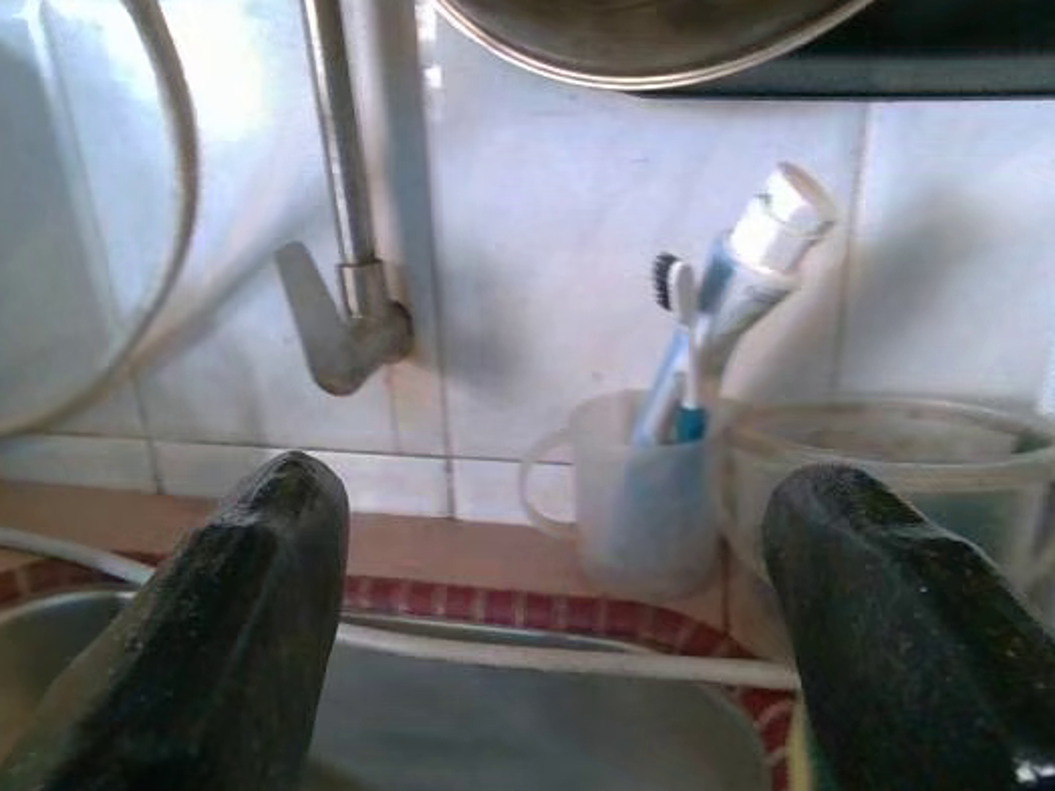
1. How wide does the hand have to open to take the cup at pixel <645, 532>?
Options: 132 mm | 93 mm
93 mm
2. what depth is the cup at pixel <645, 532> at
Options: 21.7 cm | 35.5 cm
35.5 cm
